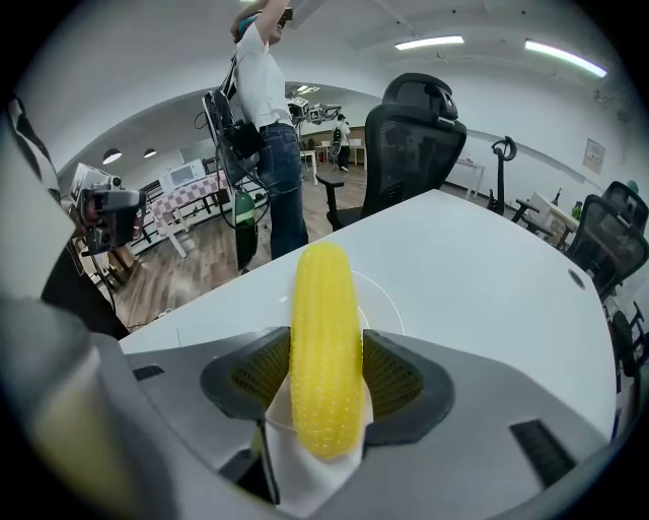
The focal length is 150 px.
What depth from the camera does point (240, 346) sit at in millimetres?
61

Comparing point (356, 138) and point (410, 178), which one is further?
point (356, 138)

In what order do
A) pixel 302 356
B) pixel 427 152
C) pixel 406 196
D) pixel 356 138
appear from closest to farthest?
pixel 302 356
pixel 427 152
pixel 406 196
pixel 356 138

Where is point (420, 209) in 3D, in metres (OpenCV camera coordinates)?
(0.218, -0.107, 0.316)

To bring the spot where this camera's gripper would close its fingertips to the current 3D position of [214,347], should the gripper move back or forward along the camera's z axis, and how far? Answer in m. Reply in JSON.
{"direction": "back", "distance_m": 0.050}

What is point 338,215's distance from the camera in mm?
841

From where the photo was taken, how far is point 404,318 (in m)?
0.137

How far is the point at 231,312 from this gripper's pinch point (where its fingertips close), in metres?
0.112

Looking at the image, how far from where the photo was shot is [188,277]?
1.293m

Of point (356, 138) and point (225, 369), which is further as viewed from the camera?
point (356, 138)

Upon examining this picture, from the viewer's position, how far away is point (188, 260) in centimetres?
151.9

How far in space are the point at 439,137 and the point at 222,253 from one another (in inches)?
79.64

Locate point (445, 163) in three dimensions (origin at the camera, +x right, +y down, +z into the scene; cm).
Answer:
(53.2, -41.4, 52.0)

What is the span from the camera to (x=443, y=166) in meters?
0.533

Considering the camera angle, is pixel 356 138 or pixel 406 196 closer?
pixel 406 196

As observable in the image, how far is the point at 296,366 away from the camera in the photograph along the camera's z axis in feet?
0.280

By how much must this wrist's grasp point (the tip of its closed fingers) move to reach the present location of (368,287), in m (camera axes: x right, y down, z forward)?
(0.053, -0.018, 0.055)

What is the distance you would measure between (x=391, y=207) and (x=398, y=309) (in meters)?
0.257

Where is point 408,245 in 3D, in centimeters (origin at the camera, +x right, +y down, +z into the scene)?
(12.8, -1.7, 22.3)

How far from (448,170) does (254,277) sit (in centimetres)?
86.0

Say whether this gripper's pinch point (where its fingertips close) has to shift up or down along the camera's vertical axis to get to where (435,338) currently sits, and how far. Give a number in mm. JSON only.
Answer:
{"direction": "down", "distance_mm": 25}

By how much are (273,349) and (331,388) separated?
42 mm

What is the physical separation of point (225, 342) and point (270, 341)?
0.077 ft

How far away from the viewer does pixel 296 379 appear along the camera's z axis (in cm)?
8.0

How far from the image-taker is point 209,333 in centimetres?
13.3

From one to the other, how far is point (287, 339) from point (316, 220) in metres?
1.974

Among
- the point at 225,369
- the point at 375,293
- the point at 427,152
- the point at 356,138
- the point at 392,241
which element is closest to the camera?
the point at 225,369
